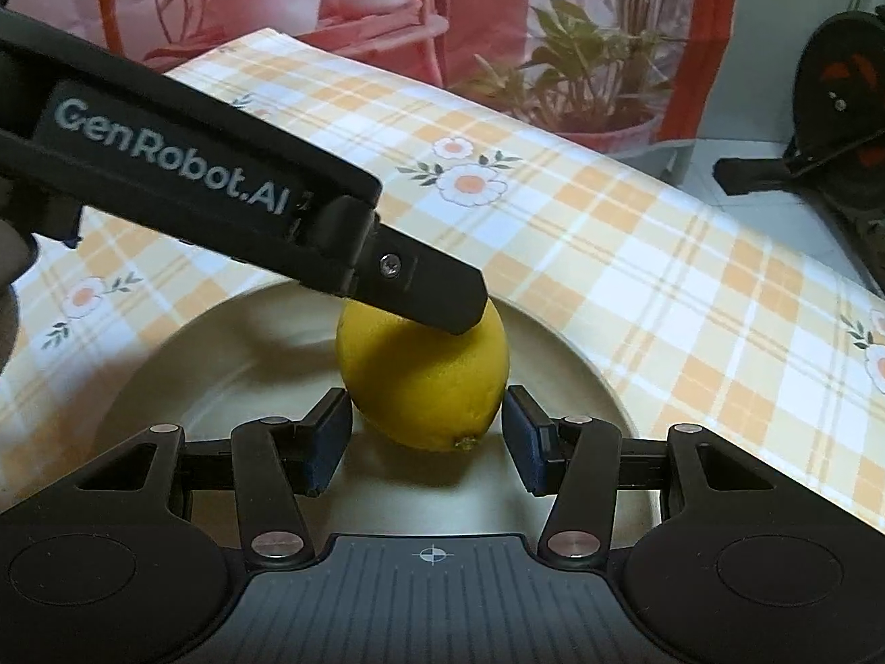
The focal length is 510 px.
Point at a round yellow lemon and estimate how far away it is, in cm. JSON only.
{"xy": [429, 386], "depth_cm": 12.7}
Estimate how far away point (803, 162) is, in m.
0.972
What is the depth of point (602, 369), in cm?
20.1
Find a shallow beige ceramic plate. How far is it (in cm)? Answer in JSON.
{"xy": [256, 356], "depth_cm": 19.7}
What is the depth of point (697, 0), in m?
0.608
